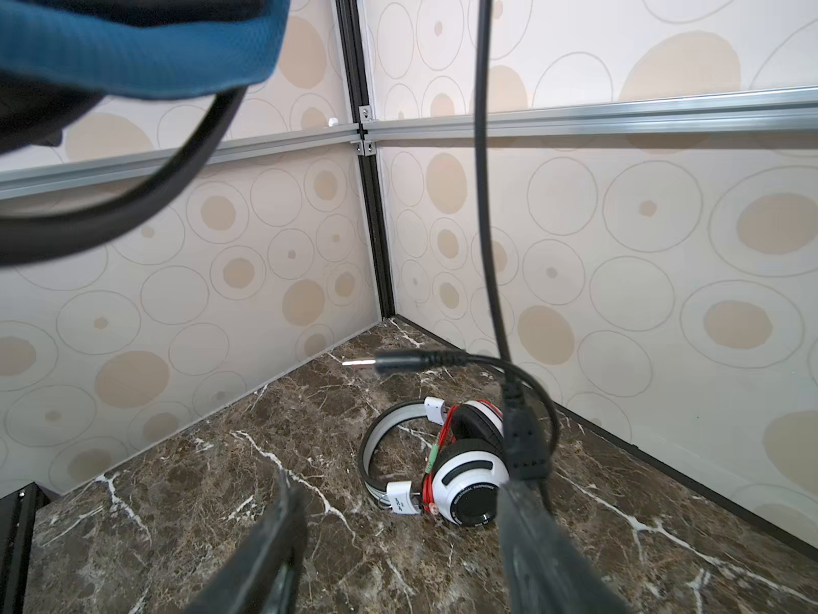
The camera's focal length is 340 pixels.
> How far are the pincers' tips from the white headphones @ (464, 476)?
34.3 centimetres
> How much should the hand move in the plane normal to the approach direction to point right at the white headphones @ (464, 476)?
7.3 centimetres to the right, 26.2 centimetres down
